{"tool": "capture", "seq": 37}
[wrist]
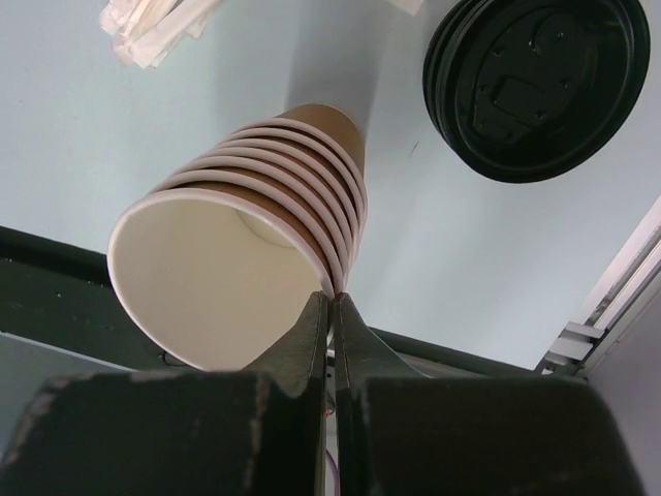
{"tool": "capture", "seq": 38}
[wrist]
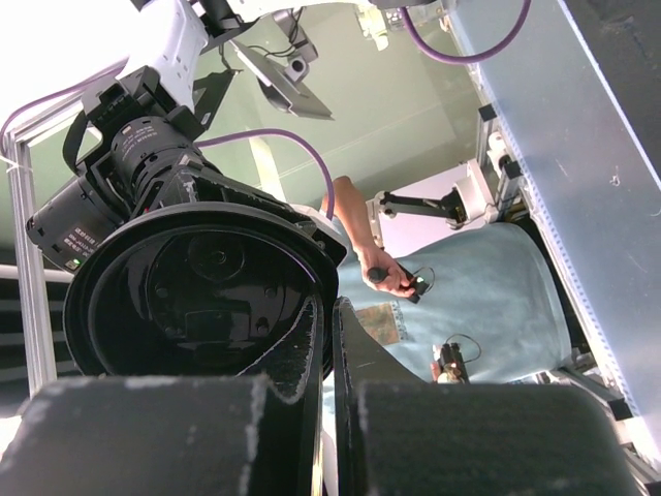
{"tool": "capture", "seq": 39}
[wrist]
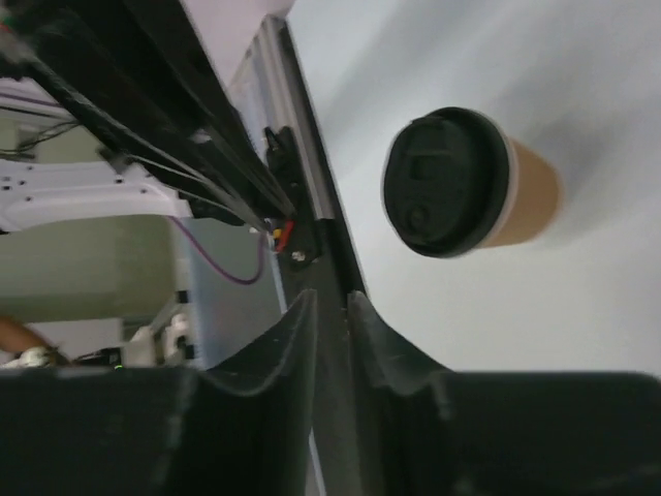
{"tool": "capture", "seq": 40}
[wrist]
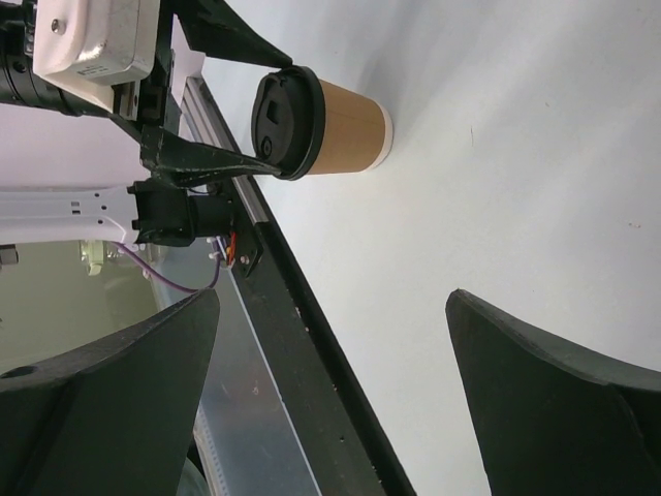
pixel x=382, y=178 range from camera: 0.369 metres
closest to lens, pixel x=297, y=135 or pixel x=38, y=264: pixel x=297, y=135
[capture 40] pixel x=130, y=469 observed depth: 0.087 metres
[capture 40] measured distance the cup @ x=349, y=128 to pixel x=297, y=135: 0.042 metres
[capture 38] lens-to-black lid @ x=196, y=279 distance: 0.150 metres
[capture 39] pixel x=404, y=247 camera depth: 0.391 metres
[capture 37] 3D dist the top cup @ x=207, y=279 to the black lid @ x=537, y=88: 0.183 metres
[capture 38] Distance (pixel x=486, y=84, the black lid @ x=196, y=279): 0.753 metres
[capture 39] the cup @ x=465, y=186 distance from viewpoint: 0.213 metres
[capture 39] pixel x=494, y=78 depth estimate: 0.318 metres
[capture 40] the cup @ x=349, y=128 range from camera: 0.303 metres
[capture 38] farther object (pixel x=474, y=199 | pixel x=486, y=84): pixel x=474, y=199
